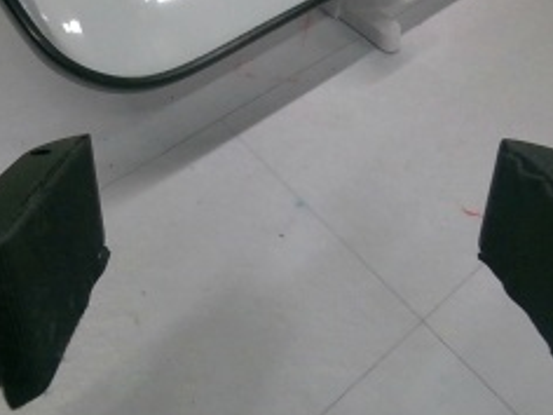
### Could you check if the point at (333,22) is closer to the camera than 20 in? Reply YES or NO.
YES

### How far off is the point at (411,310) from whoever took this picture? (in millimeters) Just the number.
144

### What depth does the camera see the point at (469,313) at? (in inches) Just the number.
5.7

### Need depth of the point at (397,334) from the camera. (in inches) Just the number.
5.5

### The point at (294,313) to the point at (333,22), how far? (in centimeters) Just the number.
12.3

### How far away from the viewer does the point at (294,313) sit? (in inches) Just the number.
5.6

